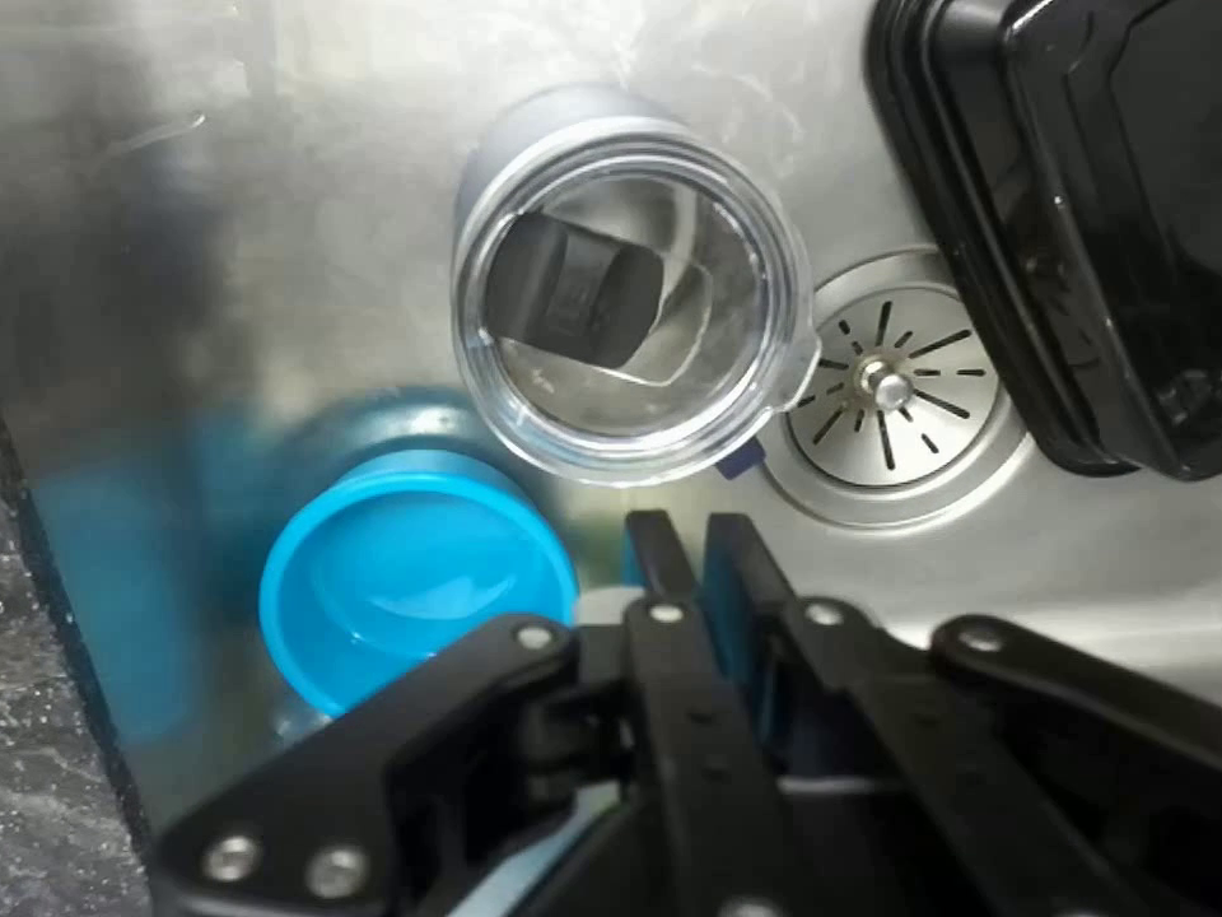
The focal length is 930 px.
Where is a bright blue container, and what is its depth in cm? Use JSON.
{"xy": [414, 573], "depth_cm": 38.8}
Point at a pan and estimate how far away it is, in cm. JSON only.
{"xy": [1214, 217], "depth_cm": 28.7}
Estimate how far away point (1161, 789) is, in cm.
10.1
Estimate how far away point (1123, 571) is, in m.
0.403
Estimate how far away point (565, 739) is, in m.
0.122
